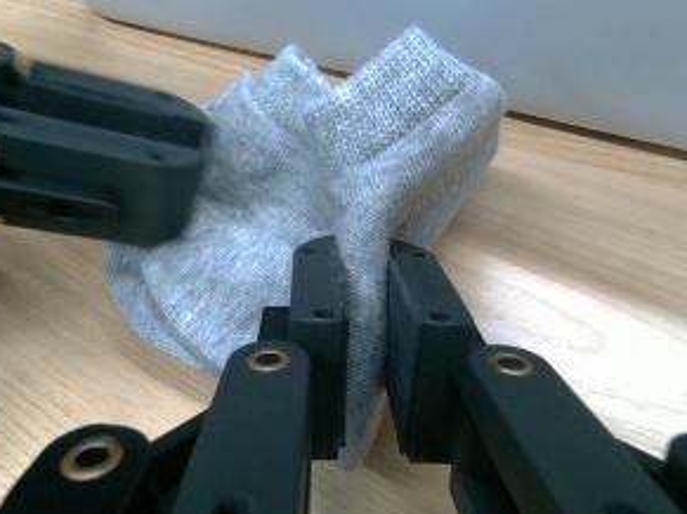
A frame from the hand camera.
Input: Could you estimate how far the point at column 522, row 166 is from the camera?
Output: 14.0 cm.
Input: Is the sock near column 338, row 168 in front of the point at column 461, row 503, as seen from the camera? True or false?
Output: False.
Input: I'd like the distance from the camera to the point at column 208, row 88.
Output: 18.0 cm.
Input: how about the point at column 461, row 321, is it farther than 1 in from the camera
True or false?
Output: True.
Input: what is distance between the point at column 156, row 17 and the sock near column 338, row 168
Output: 14.4 cm.
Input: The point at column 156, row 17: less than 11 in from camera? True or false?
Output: True.
